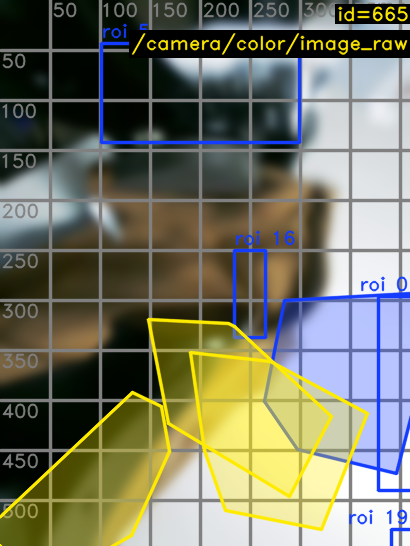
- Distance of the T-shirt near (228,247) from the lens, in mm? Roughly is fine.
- about 207 millimetres
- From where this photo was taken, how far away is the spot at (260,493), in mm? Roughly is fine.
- about 216 millimetres
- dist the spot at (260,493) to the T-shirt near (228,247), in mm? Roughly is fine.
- about 148 millimetres
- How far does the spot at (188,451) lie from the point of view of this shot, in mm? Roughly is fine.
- about 211 millimetres
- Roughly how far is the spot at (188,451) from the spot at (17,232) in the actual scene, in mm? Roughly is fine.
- about 174 millimetres
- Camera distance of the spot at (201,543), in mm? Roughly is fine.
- about 211 millimetres
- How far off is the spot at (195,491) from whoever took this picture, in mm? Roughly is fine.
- about 215 millimetres
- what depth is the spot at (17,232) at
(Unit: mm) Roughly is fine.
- about 226 millimetres
